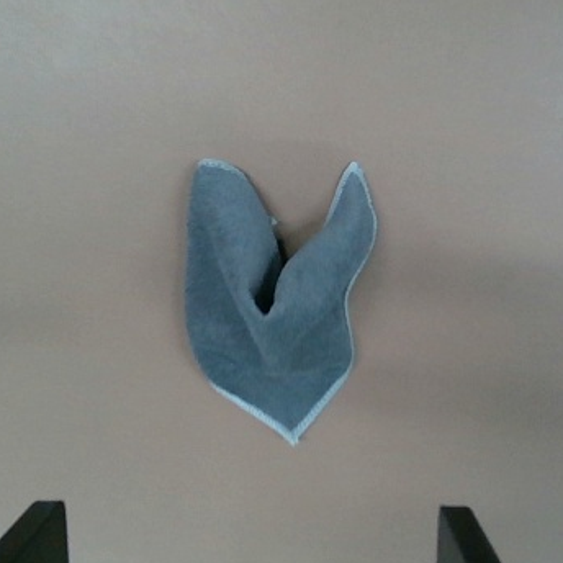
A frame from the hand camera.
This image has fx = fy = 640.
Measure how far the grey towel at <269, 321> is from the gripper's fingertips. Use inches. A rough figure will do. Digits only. 9
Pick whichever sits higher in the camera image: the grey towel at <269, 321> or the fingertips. the grey towel at <269, 321>
